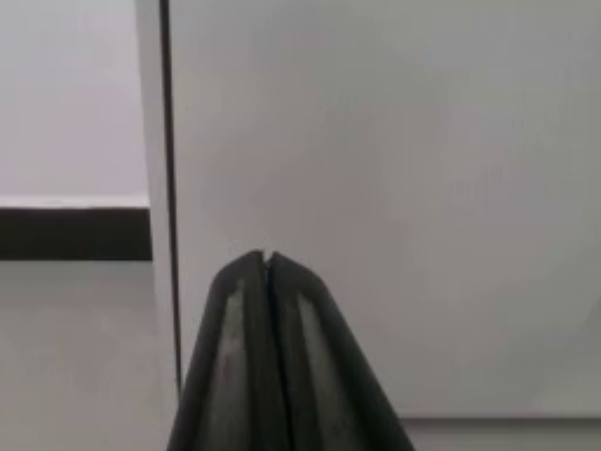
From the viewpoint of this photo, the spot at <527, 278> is 40.1 centimeters away.
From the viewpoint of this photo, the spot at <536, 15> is 29.3 centimeters away.
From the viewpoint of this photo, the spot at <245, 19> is 27.9 centimeters away.
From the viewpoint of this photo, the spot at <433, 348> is 43.9 centimeters away.
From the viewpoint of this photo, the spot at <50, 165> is 62.5 centimeters away.
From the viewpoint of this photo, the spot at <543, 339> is 44.3 centimeters away.
